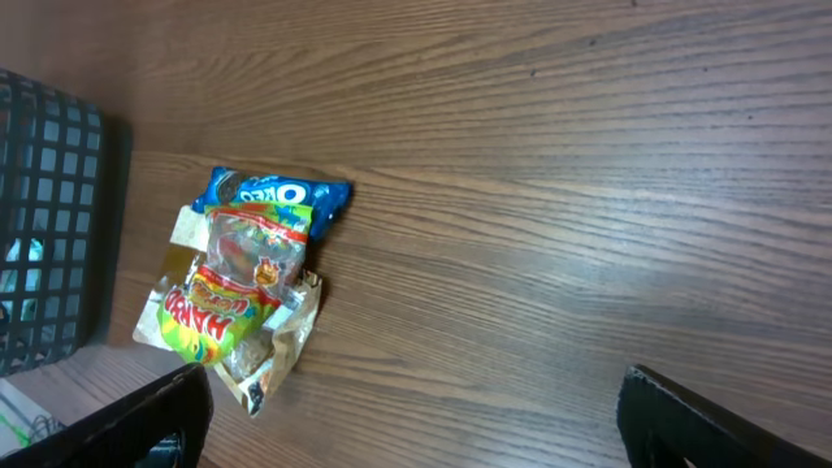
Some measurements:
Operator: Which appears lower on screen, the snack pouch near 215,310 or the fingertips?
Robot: The fingertips are lower in the picture.
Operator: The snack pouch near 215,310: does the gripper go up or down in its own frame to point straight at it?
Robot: Move down.
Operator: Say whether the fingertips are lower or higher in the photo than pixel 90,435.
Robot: In the photo, the fingertips appear higher than pixel 90,435.
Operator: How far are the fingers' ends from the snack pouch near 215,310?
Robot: Close to 32 cm.
